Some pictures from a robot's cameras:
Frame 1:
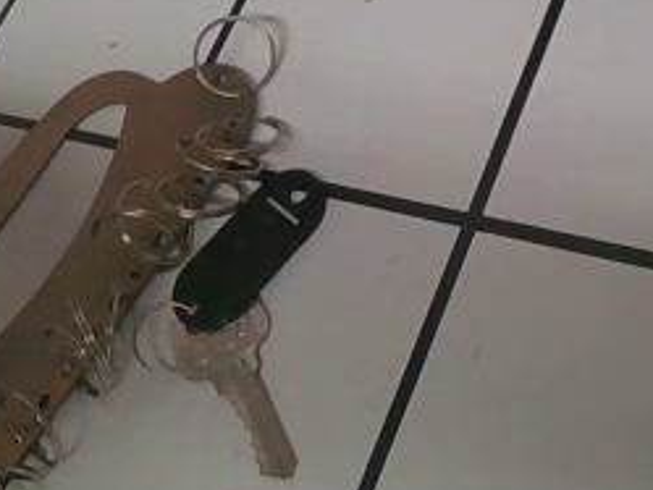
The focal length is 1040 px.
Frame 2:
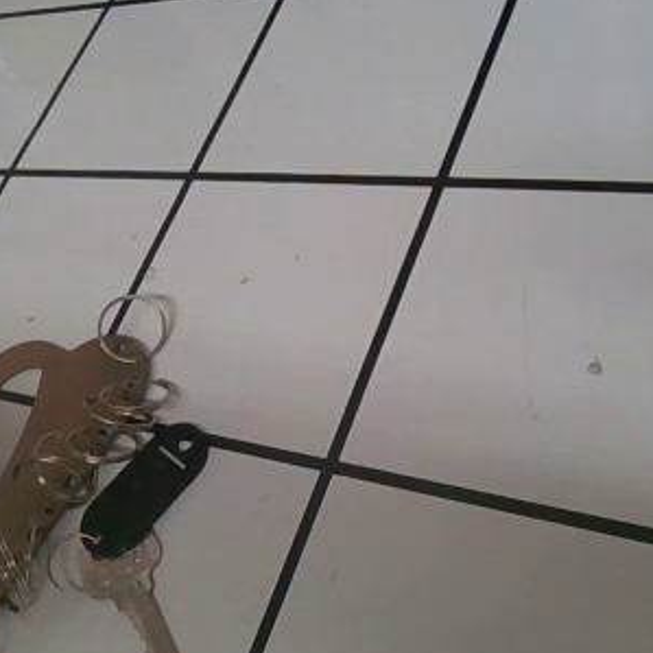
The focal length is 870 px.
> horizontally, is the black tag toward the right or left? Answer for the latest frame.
left
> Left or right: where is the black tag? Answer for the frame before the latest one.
left
